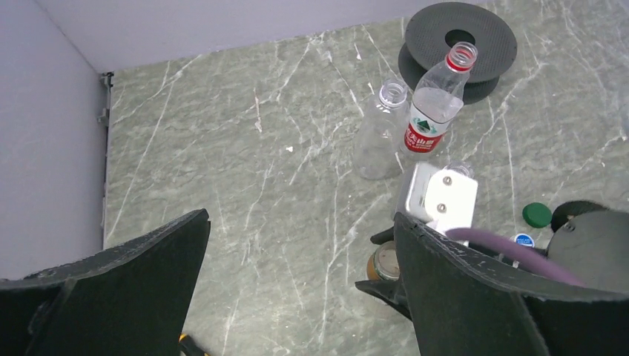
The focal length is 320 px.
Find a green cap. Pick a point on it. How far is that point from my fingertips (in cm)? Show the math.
Where the fingertips would meet: at (300, 217), depth ≈ 14.9 cm
Green cap: at (535, 211), depth ≈ 50.6 cm
Ahead = object depth - fingertip depth = 50.6 - 14.9 = 35.7 cm
Right of the fingertips ≈ 36.1 cm
Down from the fingertips ≈ 3.3 cm
Distance = √(ahead² + right² + down²) = √(35.7² + 36.1² + 3.3²) = 50.9 cm
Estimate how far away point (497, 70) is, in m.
0.548
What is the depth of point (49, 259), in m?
0.423
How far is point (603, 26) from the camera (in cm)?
67.4
